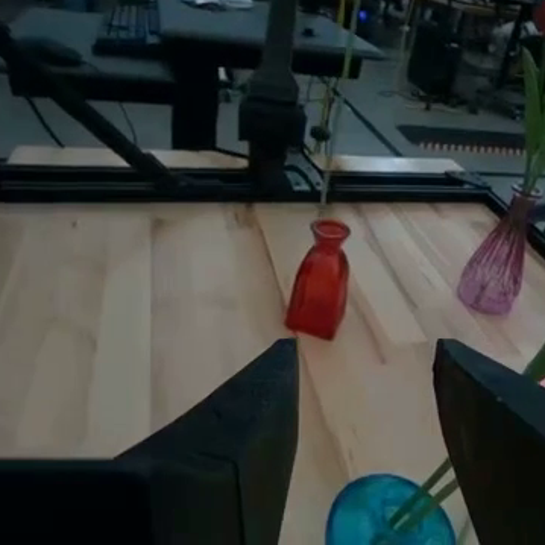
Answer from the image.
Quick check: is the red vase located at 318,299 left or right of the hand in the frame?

left

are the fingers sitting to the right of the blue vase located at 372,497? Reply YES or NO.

NO.

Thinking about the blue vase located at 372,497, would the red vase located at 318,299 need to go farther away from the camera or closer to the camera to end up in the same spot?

closer

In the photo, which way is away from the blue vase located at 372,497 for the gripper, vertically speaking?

up

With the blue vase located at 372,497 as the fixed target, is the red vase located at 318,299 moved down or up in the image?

down

